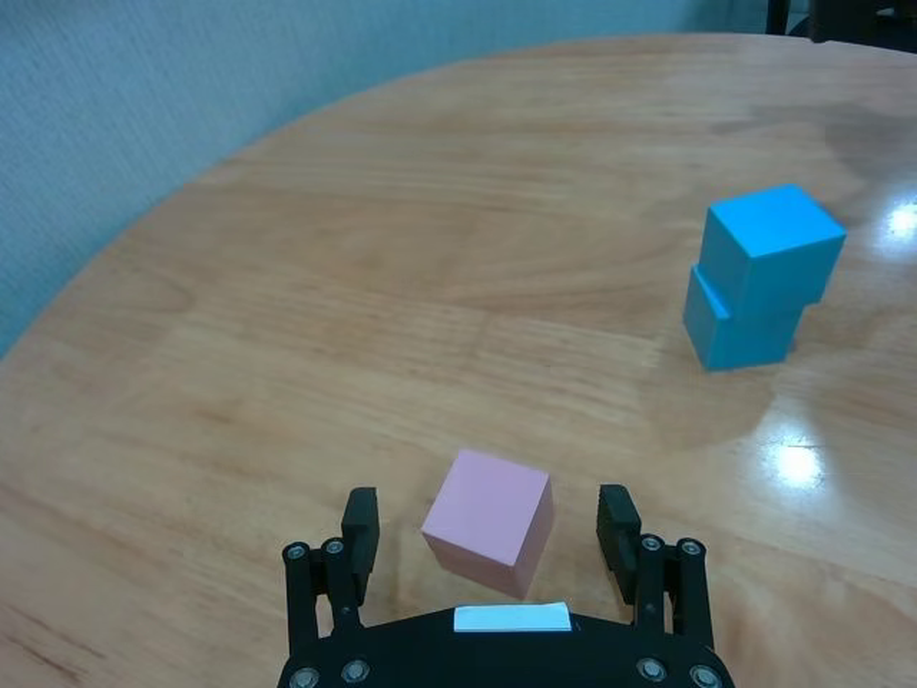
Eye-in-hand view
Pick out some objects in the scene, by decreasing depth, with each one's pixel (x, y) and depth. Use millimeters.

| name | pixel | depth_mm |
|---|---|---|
| blue cube | [719, 340] | 205 |
| blue cube | [777, 250] | 172 |
| pink cube | [489, 522] | 162 |

